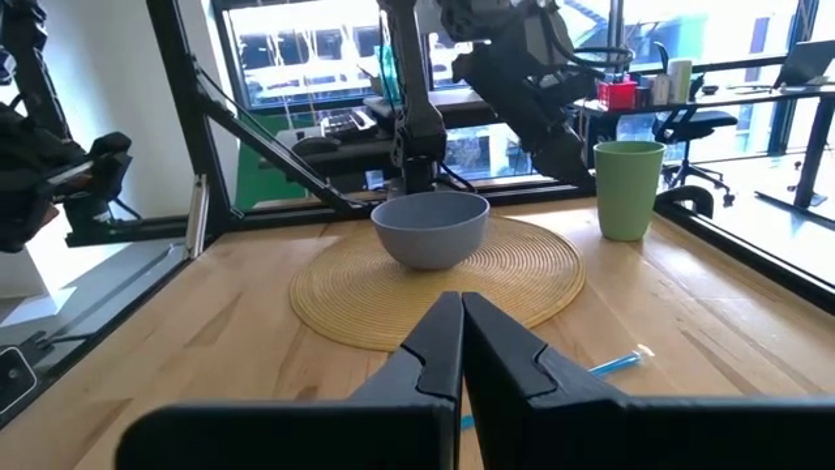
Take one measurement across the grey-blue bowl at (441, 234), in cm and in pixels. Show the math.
Physical span ≈ 12.7 cm
Edge pixels: (377, 234), (485, 227)
Apparent span = √((485 - 377)² + (234 - 227)²) = 108 px
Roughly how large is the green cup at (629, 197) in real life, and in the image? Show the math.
Physical span ≈ 13.7 cm
Edge pixels: (629, 141), (629, 240)
Apparent span = 240 - 141 = 99 px
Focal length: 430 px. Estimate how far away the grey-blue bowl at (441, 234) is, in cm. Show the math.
Depth = focal length × physical span / apparent span = 430 × 12.7 / 108 = 50.6 cm
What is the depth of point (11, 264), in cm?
261.6
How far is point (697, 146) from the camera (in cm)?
354.6
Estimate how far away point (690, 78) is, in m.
2.208
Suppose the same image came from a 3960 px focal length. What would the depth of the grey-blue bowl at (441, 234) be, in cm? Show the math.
Depth = focal length × physical span / apparent span = 3960 × 12.7 / 108 = 465.7 cm
